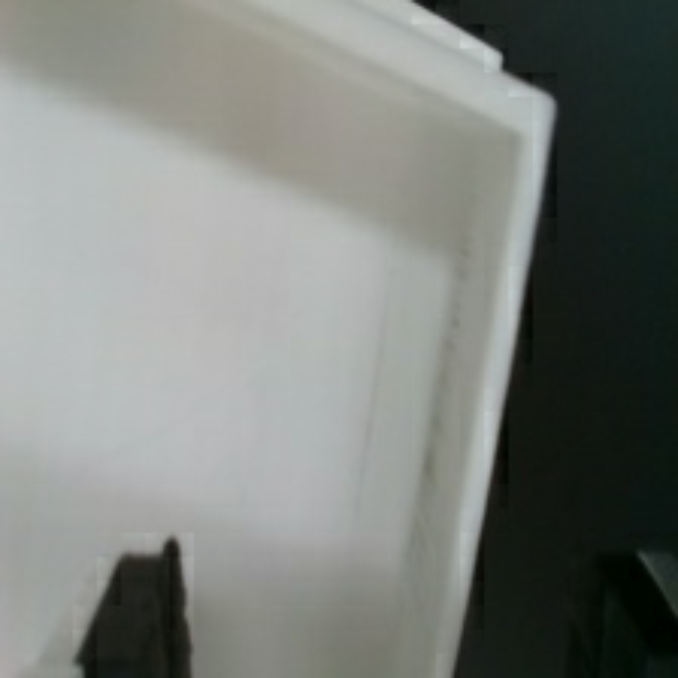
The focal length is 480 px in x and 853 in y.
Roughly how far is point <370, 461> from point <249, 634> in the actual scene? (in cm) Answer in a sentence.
The actual distance between point <370, 461> and point <249, 634> is close to 3.8 centimetres.

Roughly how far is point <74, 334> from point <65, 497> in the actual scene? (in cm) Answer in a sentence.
The actual distance between point <74, 334> and point <65, 497> is close to 2.1 centimetres.

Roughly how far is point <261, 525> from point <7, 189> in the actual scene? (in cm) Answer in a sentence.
The actual distance between point <261, 525> and point <7, 189> is close to 6.8 centimetres.

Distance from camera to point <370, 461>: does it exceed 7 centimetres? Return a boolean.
True

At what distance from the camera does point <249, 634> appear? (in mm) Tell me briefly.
The range from the camera to point <249, 634> is 115 millimetres.

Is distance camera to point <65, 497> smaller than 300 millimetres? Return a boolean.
True

